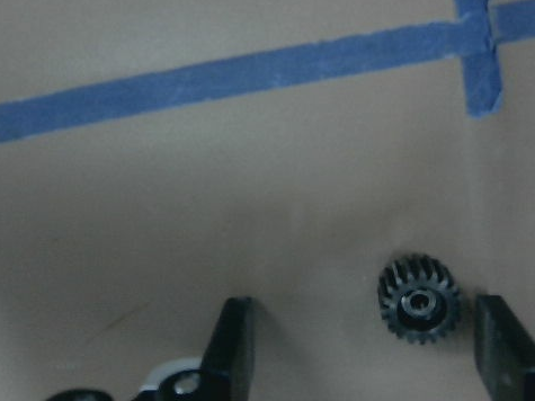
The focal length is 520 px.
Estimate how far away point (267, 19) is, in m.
0.132
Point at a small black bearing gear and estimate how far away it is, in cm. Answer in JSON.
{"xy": [420, 299], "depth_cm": 14.3}
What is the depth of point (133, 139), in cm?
13.9
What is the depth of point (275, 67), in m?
0.135
